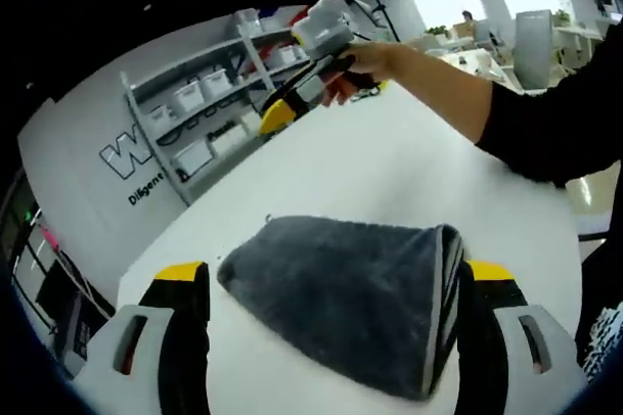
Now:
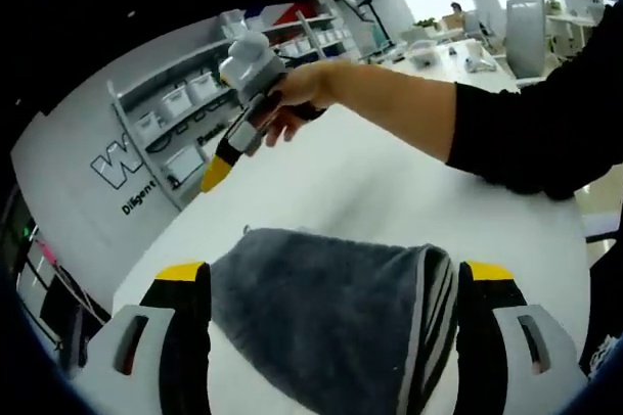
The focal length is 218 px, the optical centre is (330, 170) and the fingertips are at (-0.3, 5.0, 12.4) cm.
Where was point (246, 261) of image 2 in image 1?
[273, 245]
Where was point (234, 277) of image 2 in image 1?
[262, 260]
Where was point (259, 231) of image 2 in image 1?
[283, 219]
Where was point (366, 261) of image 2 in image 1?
[390, 240]
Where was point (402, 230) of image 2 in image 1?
[418, 216]
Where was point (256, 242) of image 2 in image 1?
[282, 228]
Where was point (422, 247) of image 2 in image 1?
[437, 227]
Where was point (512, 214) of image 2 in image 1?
[519, 203]
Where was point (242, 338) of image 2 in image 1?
[272, 314]
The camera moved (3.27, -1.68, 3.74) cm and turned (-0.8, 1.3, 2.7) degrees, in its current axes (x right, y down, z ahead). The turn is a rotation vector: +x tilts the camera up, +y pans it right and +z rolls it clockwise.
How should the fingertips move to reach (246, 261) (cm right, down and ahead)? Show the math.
In image 1: (273, 245)
Lens distortion: too large to triangulate
Estimated depth: about 29.2 cm
Right of the camera: about -12.7 cm
Down from the camera: about 13.8 cm
Offset = (right, down, depth) - fingertips = (-12.7, 13.8, 29.2) - (-0.3, 5.0, 12.4) = (-12.4, 8.8, 16.8) cm
Between the fingers? no
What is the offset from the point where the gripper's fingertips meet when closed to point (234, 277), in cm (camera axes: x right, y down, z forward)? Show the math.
In image 1: (262, 260)
Lens distortion: too large to triangulate
Estimated depth: about 26.3 cm
Right of the camera: about -13.7 cm
Down from the camera: about 15.4 cm
Offset = (right, down, depth) - fingertips = (-13.7, 15.4, 26.3) - (-0.3, 5.0, 12.4) = (-13.4, 10.4, 13.9) cm
Between the fingers? no
